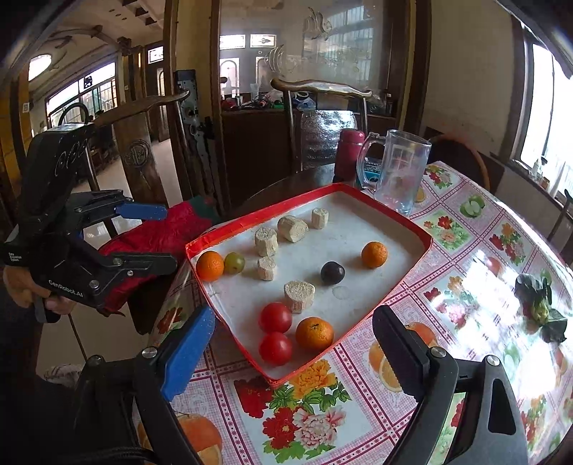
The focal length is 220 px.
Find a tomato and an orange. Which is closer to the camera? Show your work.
Tomato: at (275, 317), depth: about 19.5 cm
Orange: at (375, 254), depth: about 26.4 cm
Depths: 19.5 < 26.4
Answer: tomato
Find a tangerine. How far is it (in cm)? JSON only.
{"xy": [315, 333], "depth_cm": 18.2}
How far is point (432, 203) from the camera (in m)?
0.397
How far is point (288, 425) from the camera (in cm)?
14.1
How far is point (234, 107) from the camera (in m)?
1.046
